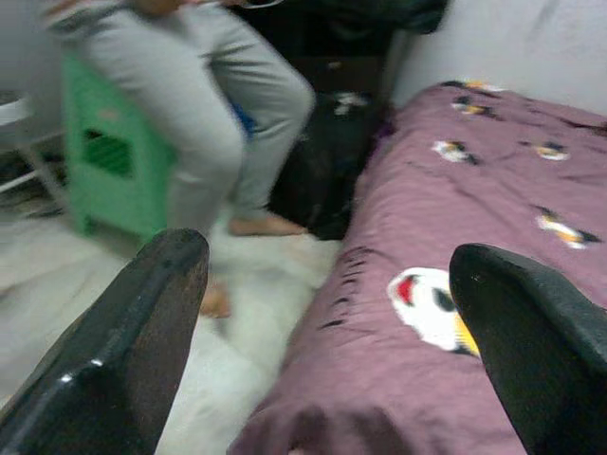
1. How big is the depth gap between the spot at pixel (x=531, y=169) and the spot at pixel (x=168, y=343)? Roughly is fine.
Estimated 90 centimetres.
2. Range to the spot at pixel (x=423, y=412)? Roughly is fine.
It's about 36 centimetres away.
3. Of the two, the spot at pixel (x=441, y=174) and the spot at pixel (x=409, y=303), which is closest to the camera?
That's the spot at pixel (x=409, y=303).
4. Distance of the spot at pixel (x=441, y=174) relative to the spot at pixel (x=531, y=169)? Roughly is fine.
Close to 30 centimetres.
